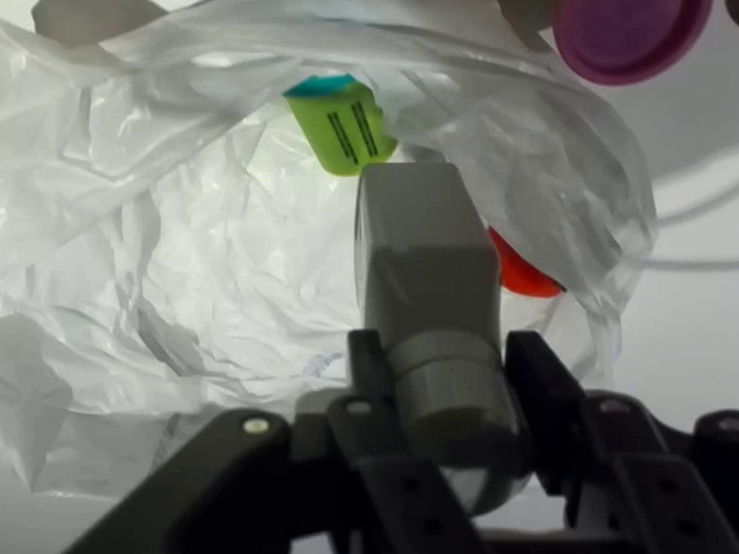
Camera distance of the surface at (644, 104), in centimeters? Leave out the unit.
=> 33.0
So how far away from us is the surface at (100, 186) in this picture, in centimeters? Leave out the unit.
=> 25.0
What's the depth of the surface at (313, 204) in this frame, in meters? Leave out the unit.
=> 0.355
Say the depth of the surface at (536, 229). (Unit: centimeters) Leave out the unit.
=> 29.7
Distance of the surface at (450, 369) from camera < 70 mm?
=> No.
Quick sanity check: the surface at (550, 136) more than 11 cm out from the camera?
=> Yes.
